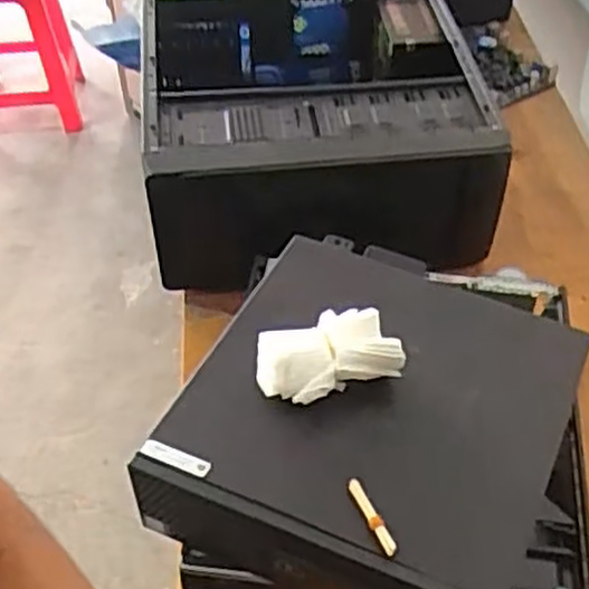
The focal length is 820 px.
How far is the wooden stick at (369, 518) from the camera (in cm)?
57.4
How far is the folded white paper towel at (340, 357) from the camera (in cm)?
64.1
